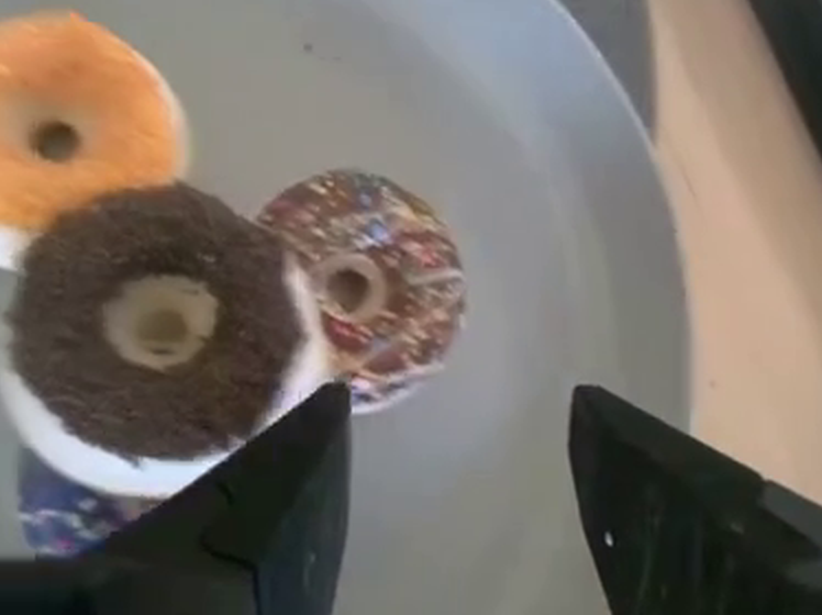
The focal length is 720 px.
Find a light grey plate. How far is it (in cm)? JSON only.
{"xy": [359, 45], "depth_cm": 16.3}
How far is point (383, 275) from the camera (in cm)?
14.0
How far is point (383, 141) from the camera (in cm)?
16.3
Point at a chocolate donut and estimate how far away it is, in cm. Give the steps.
Position in the image: (365, 233)
Edges: (327, 174), (428, 374)
Size in the image = sqrt((428 - 327)**2 + (374 - 174)**2) = 224 px
Physical size ~ 4.4 cm
Depth = focal length * physical size / size in the image = 720 * 4.4 / 224 = 14.1 cm
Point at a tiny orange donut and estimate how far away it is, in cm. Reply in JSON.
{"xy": [42, 126], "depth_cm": 12.3}
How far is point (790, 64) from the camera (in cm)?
20.3
